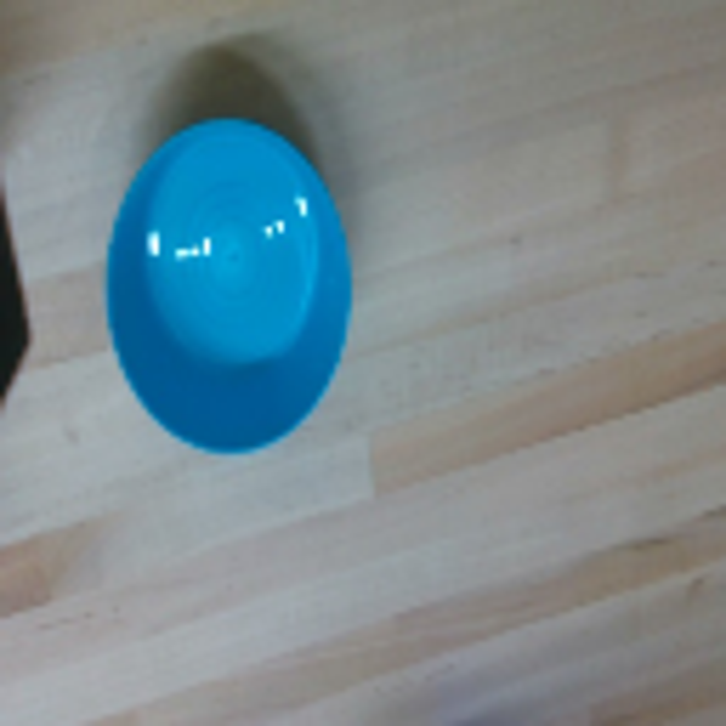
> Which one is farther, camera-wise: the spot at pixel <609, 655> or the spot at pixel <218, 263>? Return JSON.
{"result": "spot at pixel <609, 655>"}
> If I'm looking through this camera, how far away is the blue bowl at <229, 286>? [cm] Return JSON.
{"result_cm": 37.7}
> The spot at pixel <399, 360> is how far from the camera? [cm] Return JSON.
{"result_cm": 41.2}
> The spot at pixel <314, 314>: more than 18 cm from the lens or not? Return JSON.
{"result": true}
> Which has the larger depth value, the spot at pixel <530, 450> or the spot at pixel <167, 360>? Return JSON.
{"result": "spot at pixel <530, 450>"}
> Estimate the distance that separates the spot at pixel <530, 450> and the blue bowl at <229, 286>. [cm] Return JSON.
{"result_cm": 20.6}
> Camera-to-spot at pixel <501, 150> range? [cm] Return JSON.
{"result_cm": 38.3}
